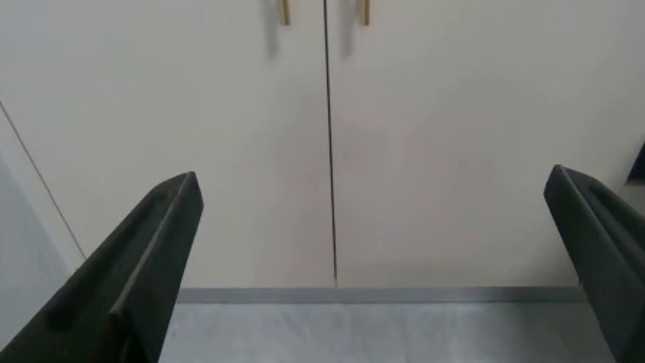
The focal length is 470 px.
depth separation the spot at pixel (x=278, y=115) to the spot at pixel (x=251, y=293) = 28.2 centimetres
the spot at pixel (x=151, y=7) z-depth = 50.5 centimetres
measured depth of the spot at pixel (x=526, y=332) = 81.0 centimetres
spatial distance the spot at pixel (x=251, y=293) to the spot at pixel (x=84, y=72) = 47.4 centimetres
the spot at pixel (x=84, y=72) camera depth = 55.4 centimetres
depth to the spot at pixel (x=467, y=126) = 57.5 centimetres
the spot at pixel (x=485, y=195) distance from lens = 64.1 centimetres
the spot at pixel (x=151, y=7) → the spot at pixel (x=526, y=332) length = 77.0 centimetres
